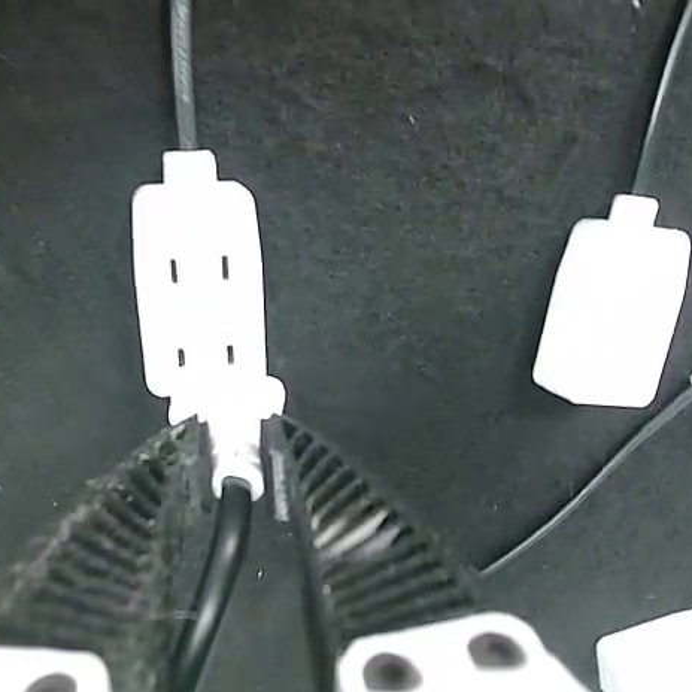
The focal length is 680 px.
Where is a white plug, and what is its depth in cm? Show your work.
Location: (618, 290)
Opposite edges: (588, 403), (644, 197)
Apparent size = sqrt((644 - 588)^2 + (403 - 197)^2) = 213 px
True size: about 5.9 cm
Depth = focal length * true size / apparent size = 680 * 5.9 / 213 = 18.8 cm
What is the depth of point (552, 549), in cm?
23.6
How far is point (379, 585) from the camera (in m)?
0.09
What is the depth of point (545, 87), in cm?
17.8
